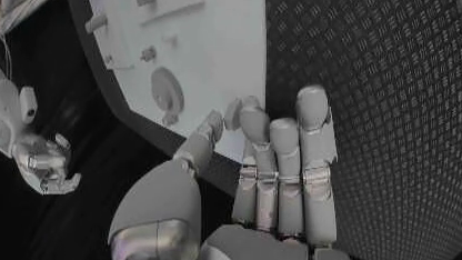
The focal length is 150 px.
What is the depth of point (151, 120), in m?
0.335
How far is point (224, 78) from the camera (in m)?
0.151
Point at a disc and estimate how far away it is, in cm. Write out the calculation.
Pixel: (166, 88)
Endpoints: (156, 70), (177, 113)
Size in the image = sqrt((177 - 156)^2 + (113 - 70)^2) = 48 px
Real size: about 6.1 cm
Distance from the camera = focal length * real size / size in the image = 150 * 6.1 / 48 = 19.1 cm
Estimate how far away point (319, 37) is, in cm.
8.2
